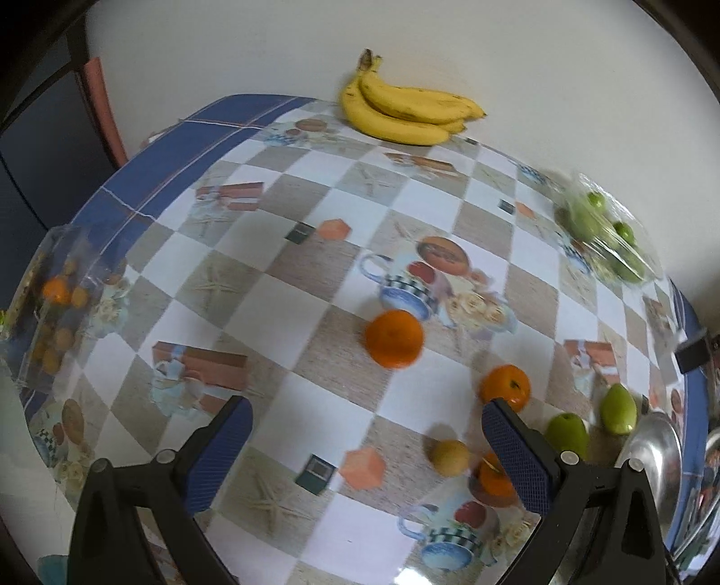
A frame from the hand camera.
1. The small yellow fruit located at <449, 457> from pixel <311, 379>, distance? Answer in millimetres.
107
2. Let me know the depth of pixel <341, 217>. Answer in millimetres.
254
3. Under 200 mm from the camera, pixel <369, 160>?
no
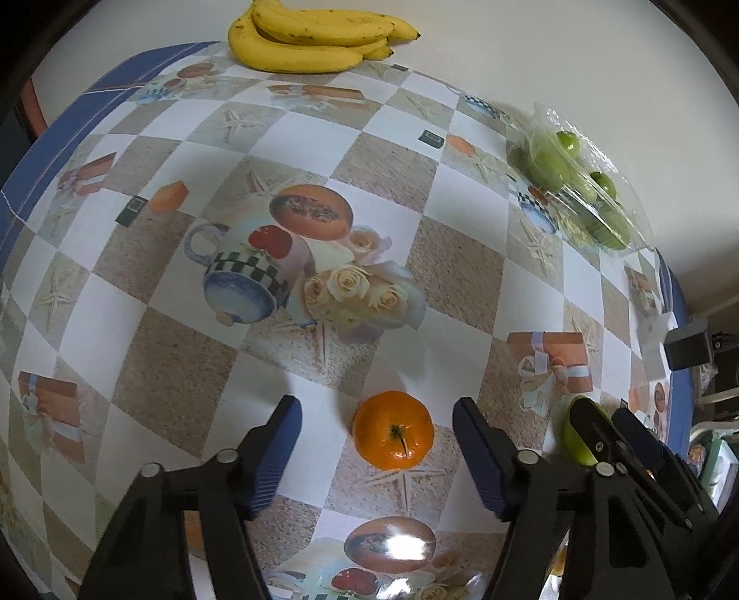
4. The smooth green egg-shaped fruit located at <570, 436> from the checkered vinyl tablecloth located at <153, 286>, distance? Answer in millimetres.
277
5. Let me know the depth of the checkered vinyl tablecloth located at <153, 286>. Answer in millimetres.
126
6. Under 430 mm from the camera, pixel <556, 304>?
yes
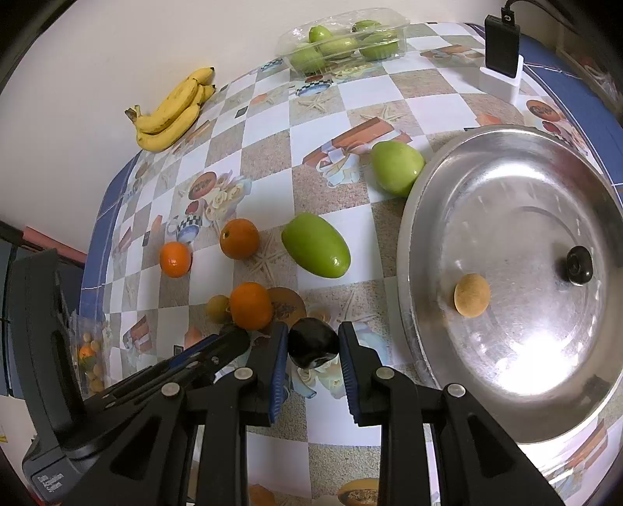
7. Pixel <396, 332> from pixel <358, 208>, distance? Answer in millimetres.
99
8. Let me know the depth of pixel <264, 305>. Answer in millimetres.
174
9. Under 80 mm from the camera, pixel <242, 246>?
no
